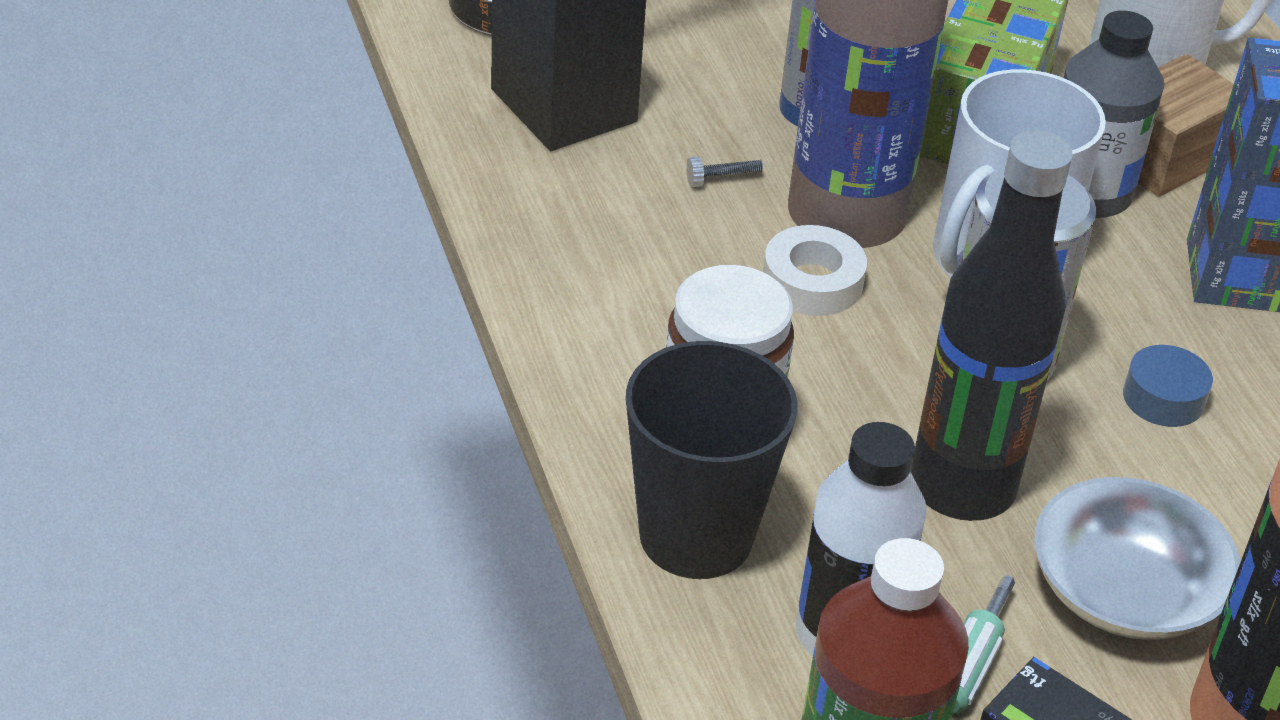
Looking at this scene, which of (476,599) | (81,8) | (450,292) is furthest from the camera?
(81,8)

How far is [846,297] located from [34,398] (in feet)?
4.567

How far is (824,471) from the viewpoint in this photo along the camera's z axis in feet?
3.930

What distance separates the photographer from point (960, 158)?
1.275 metres

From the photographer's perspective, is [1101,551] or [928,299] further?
[928,299]

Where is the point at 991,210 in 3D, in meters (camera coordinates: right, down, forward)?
(0.191, -0.081, 1.180)

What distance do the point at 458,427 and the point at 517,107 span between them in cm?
106.0

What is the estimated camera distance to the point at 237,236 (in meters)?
2.646

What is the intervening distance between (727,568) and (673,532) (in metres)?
0.044

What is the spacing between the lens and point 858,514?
1030mm

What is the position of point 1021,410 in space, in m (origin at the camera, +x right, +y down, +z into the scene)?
(0.198, 0.026, 1.124)

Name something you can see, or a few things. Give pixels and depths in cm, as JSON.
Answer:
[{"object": "bowl", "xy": [1135, 557], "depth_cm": 115.9}]

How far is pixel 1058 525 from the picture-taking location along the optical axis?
115.3 centimetres

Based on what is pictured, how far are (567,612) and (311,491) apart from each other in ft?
1.054

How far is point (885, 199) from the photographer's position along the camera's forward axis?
1.316 m

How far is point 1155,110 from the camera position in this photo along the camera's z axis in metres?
1.332

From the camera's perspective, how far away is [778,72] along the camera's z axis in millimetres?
1468

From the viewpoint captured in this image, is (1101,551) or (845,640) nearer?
(845,640)
